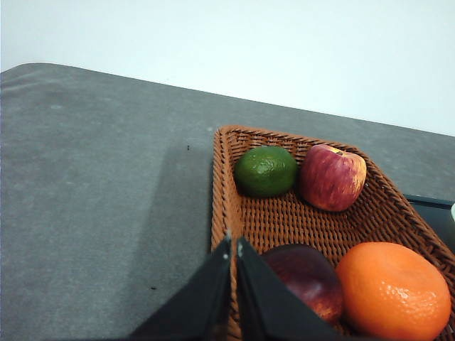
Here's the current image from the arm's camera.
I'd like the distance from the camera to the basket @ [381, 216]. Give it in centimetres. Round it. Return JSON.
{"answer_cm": 34}
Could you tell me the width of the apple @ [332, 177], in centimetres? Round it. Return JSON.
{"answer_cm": 7}
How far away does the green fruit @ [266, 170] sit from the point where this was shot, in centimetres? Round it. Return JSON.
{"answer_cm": 34}
